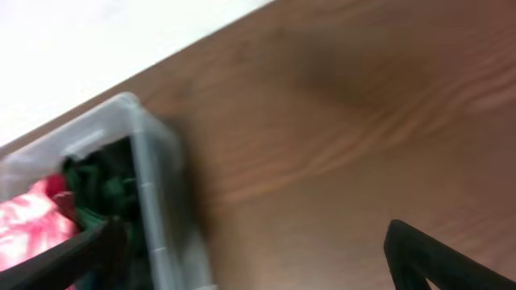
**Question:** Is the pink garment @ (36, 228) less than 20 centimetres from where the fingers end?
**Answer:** No

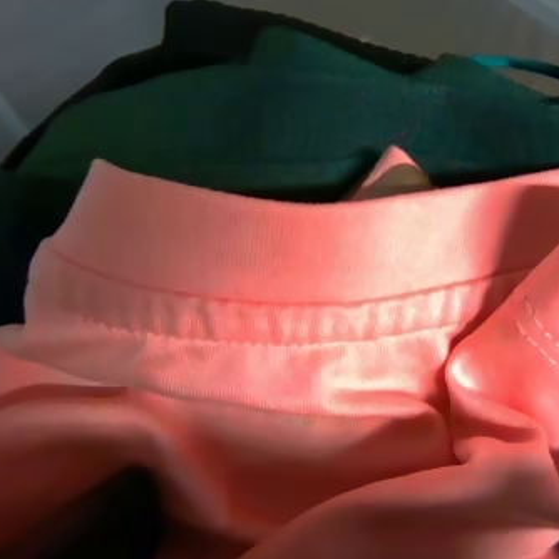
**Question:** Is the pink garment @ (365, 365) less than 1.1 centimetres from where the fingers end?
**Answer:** No

